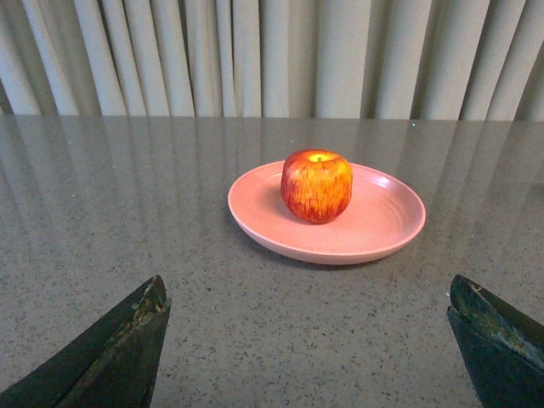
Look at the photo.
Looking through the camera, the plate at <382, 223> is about 33.9 cm away.
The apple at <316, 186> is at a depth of 30.5 cm.
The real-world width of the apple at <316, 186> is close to 6.7 cm.
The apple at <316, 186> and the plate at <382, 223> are 8.6 cm apart.
